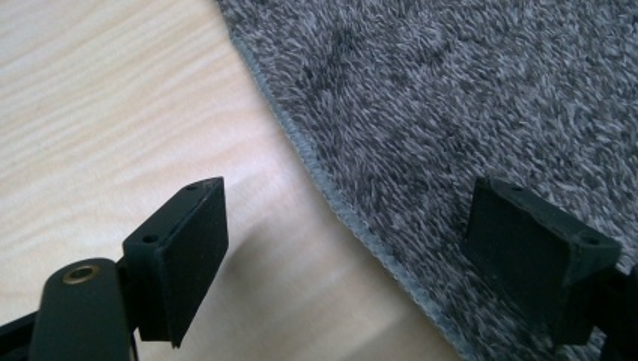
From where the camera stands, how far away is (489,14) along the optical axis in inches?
5.09

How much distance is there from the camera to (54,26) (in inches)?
6.33

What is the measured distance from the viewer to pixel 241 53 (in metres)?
0.14

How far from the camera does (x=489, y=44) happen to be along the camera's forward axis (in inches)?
4.73

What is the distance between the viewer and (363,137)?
4.06 inches

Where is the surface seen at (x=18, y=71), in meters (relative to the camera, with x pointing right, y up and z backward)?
(-0.138, 0.050, -0.150)

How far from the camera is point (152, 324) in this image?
6.7cm

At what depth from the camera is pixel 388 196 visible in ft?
0.31

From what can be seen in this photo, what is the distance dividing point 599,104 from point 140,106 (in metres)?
0.17

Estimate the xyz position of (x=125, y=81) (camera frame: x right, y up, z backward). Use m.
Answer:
(-0.085, 0.043, -0.142)

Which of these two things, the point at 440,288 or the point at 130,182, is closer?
the point at 440,288

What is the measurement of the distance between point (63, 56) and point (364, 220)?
0.527ft

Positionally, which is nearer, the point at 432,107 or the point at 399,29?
the point at 432,107

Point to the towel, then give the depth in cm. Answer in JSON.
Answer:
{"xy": [465, 97], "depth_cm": 10.8}

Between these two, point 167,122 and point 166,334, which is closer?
point 166,334

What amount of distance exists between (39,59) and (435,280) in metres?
0.19

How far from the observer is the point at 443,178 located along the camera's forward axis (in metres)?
0.10

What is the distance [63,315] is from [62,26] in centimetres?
17.0
